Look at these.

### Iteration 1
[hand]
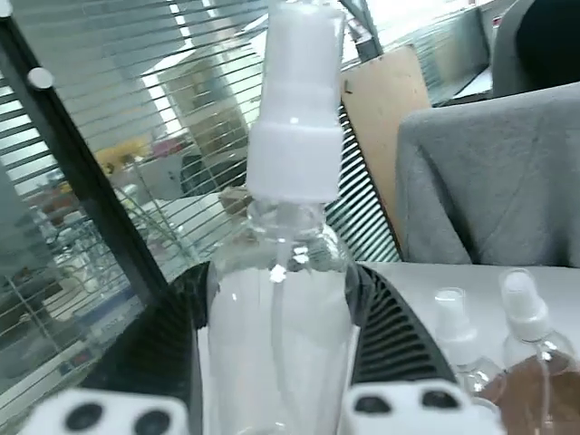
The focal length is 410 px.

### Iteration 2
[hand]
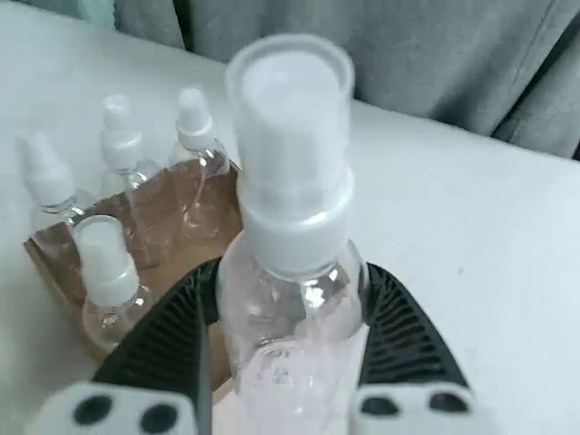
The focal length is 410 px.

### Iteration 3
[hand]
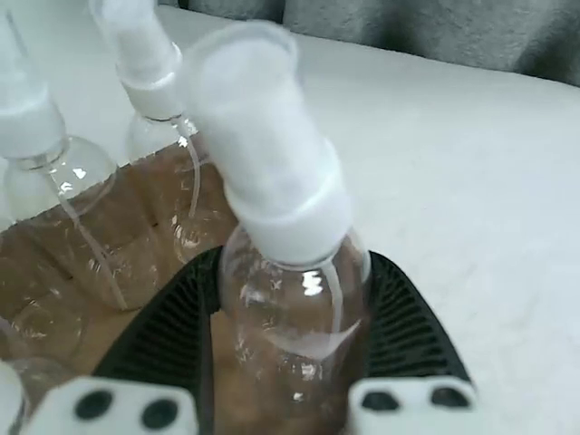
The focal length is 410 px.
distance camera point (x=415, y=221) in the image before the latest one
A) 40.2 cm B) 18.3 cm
A) 40.2 cm
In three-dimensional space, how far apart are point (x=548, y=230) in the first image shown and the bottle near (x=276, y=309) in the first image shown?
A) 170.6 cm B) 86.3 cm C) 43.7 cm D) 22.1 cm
C) 43.7 cm
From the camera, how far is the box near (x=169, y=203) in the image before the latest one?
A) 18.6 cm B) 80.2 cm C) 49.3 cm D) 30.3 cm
D) 30.3 cm
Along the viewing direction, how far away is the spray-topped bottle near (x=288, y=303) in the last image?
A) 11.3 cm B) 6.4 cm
A) 11.3 cm
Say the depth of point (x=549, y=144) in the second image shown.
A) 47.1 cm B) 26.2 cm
A) 47.1 cm
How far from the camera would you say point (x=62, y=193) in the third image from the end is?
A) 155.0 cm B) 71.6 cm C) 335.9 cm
B) 71.6 cm
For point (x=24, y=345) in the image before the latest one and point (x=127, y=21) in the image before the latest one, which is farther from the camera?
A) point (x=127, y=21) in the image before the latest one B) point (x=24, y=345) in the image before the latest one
A) point (x=127, y=21) in the image before the latest one
